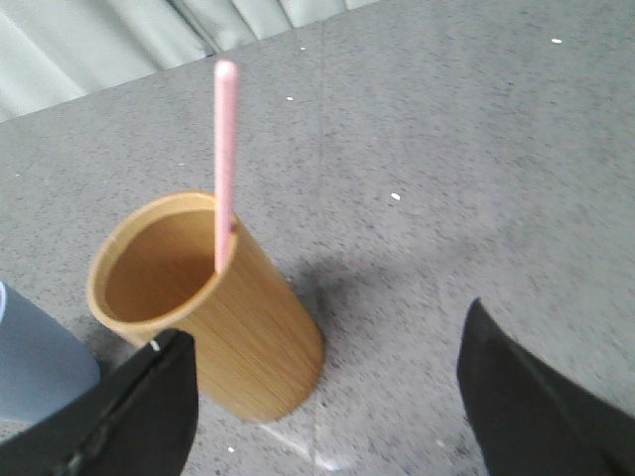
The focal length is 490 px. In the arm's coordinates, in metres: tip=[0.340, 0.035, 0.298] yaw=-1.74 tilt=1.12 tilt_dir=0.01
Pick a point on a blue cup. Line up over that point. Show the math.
Blue cup: at (47, 367)
Spot straight below the gripper: below the image
Offset right in the image ≈ -0.234 m
Offset up in the image ≈ 0.094 m
Image right, in the arm's axes = (cos(yaw), sin(yaw)) = (cos(-1.74), sin(-1.74)) = (-0.168, -0.986)
Image up, in the arm's axes = (-sin(yaw), cos(yaw)) = (0.986, -0.168)
Move = offset right * image right + offset up * image up = -0.234 * (-0.168, -0.986) + 0.094 * (0.986, -0.168) = (0.132, 0.215) m
Target = tip + move = (0.340, 0.035) + (0.132, 0.215) = (0.472, 0.250) m
Distance to move = sqrt(0.132^2 + 0.215^2) = 0.252 m
Already lined up (within 0.02 m)? 0.252 >= 0.02, so no
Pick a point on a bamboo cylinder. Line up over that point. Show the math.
Bamboo cylinder: at (153, 280)
Spot straight below the gripper: below the image
Offset right in the image ≈ -0.133 m
Offset up in the image ≈ 0.111 m
Image right, in the arm's axes = (cos(yaw), sin(yaw)) = (cos(-1.74), sin(-1.74)) = (-0.168, -0.986)
Image up, in the arm's axes = (-sin(yaw), cos(yaw)) = (0.986, -0.168)
Move = offset right * image right + offset up * image up = -0.133 * (-0.168, -0.986) + 0.111 * (0.986, -0.168) = (0.132, 0.112) m
Target = tip + move = (0.340, 0.035) + (0.132, 0.112) = (0.472, 0.147) m
Distance to move = sqrt(0.132^2 + 0.112^2) = 0.173 m
Already lined up (within 0.02 m)? 0.173 >= 0.02, so no
